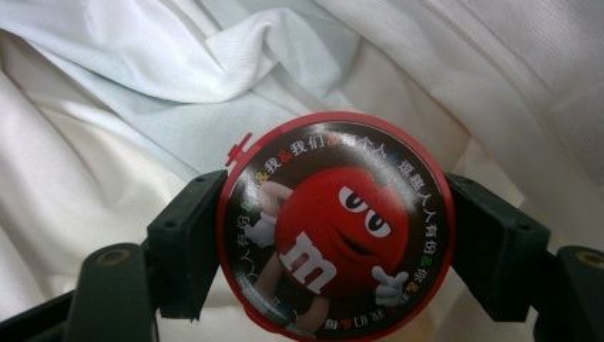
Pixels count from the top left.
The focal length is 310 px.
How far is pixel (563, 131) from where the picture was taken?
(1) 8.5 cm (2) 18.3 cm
1
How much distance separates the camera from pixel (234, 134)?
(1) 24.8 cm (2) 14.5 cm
2
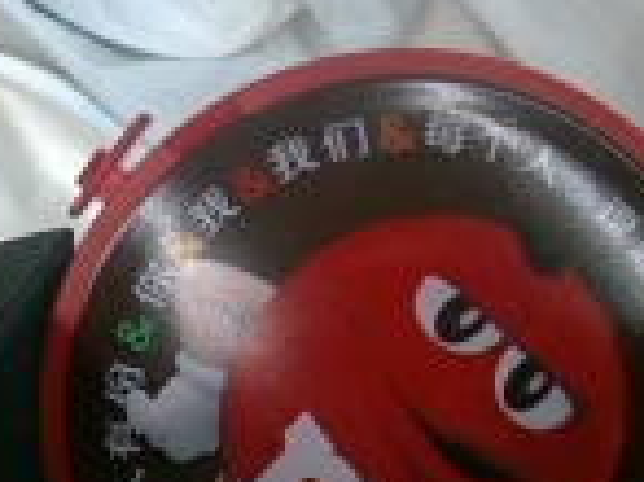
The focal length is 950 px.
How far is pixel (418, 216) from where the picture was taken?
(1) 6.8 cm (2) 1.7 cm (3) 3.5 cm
1
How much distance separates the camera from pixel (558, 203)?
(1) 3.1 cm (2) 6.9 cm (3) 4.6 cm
2
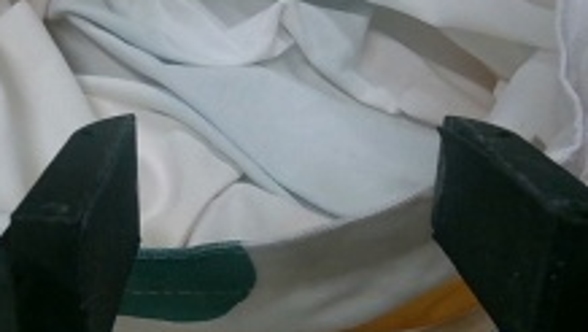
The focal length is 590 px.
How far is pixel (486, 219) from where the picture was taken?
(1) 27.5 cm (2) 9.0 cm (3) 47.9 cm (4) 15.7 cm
2
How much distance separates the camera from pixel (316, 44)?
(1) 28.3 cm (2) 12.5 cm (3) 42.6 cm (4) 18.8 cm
1
